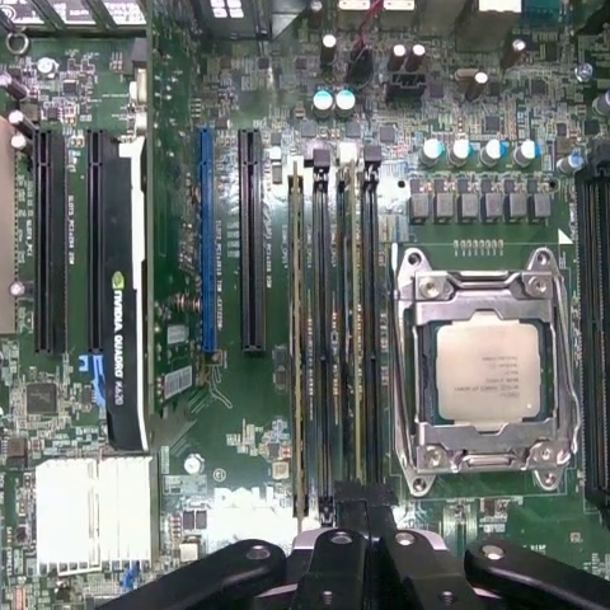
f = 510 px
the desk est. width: desk not found
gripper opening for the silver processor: 4.4 centimeters
